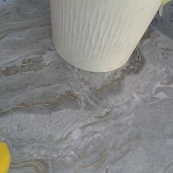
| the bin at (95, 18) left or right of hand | left |
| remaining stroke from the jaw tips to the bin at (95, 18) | 283 mm |
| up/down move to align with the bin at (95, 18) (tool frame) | up by 26 mm |
